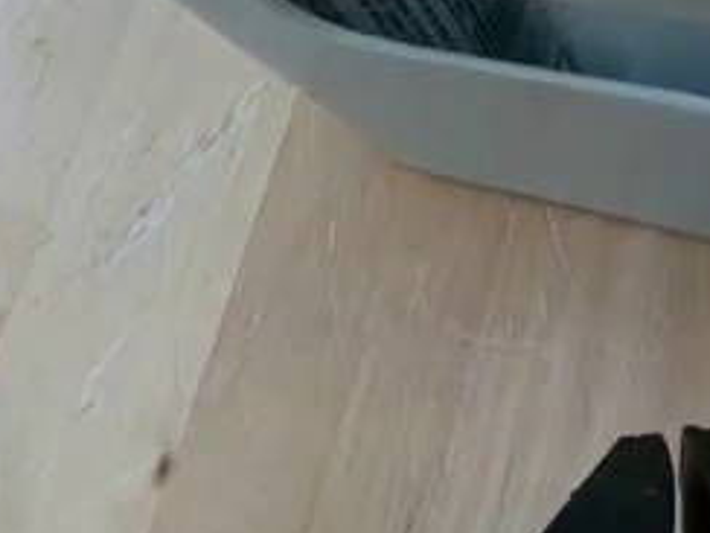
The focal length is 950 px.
Operator: Can you tell me whether the spot at 487,464 or the spot at 632,464 is closer to the camera?
Robot: spot at 632,464
Operator: How far is the spot at 528,117 from the spot at 397,449 in centimeters?
Robot: 6.0
Operator: How far back from the lens is the spot at 528,117 in centimeters?
Robot: 11.3
